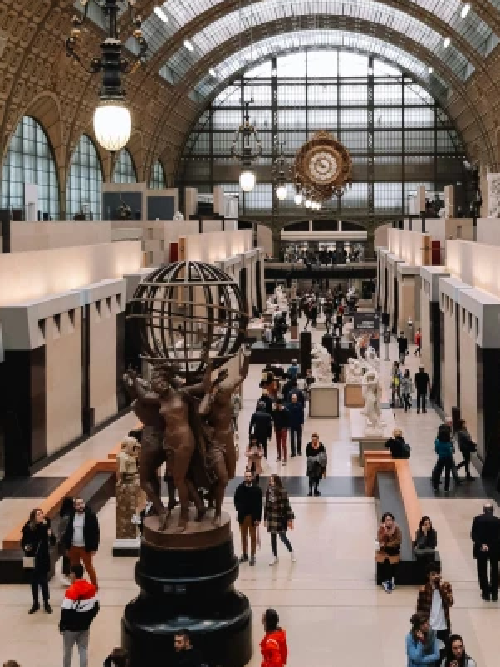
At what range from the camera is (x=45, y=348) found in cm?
1844

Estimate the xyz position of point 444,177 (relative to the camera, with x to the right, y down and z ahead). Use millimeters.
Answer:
(12269, -9834, 63076)

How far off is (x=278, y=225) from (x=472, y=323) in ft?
150

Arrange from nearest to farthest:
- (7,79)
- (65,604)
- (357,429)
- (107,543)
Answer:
(65,604), (107,543), (357,429), (7,79)

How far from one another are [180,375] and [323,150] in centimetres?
4093

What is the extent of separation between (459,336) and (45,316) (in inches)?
338

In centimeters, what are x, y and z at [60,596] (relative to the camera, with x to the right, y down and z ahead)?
(-214, 296, 1209)

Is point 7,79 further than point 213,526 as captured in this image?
Yes

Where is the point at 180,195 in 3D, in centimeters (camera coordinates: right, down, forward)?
(-361, -715, 5261)

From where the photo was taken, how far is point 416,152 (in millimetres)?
63465

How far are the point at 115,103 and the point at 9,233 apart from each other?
9.38 meters

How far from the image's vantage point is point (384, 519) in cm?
1178

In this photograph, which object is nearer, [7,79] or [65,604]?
[65,604]

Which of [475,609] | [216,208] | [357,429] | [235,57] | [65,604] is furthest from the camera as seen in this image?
[235,57]

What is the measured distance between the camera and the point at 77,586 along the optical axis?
30.8 ft

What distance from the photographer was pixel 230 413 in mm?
10495

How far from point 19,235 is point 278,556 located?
11.5 m

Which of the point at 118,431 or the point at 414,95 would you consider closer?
the point at 118,431

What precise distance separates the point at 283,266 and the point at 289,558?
4375 cm

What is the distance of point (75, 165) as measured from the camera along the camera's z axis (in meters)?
46.9

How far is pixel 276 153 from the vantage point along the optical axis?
62150mm

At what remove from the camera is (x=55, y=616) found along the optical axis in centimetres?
1151

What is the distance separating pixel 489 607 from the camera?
37.6ft
